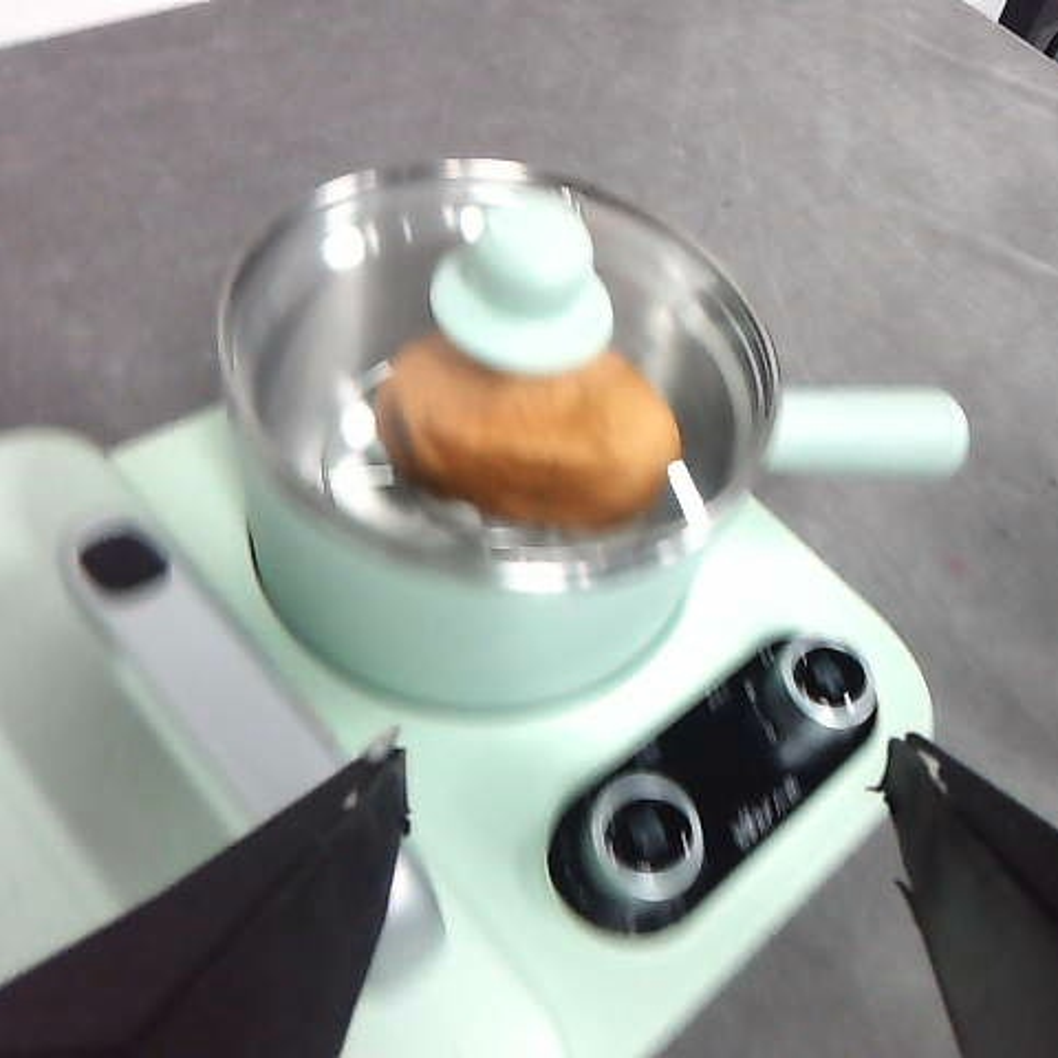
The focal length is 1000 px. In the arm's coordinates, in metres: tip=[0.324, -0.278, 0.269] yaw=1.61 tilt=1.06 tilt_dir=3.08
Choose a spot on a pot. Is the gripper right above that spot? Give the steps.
Pot: at (481, 598)
Going straight down, the gripper lands: below the picture
Offset right in the picture ≈ -0.026 m
Offset up in the picture ≈ 0.092 m
Picture right, in the arm's axes = (cos(yaw), sin(yaw)) = (cos(1.61), sin(1.61)) = (-0.039, 0.999)
Picture up, in the arm's axes = (-sin(yaw), cos(yaw)) = (-0.999, -0.039)
Move = offset right × picture right + offset up × picture up = -0.026 × (-0.039, 0.999) + 0.092 × (-0.999, -0.039) = (-0.091, -0.030) m
Target = tip + move = (0.324, -0.278) + (-0.091, -0.030) = (0.233, -0.308) m
Length of the move = √((-0.091)² + (-0.030)²) = 0.096 m
Lined up (within 0.02 m)? 0.096 ≥ 0.02, so no
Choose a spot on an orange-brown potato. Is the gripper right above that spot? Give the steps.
Orange-brown potato: at (527, 433)
Going straight down, the gripper lands: below the picture
Offset right in the picture ≈ -0.019 m
Offset up in the picture ≈ 0.148 m
Picture right, in the arm's axes = (cos(yaw), sin(yaw)) = (cos(1.61), sin(1.61)) = (-0.039, 0.999)
Picture up, in the arm's axes = (-sin(yaw), cos(yaw)) = (-0.999, -0.039)
Move = offset right × picture right + offset up × picture up = -0.019 × (-0.039, 0.999) + 0.148 × (-0.999, -0.039) = (-0.147, -0.025) m
Target = tip + move = (0.324, -0.278) + (-0.147, -0.025) = (0.177, -0.303) m
Length of the move = √((-0.147)² + (-0.025)²) = 0.149 m
Lined up (within 0.02 m)? 0.149 ≥ 0.02, so no
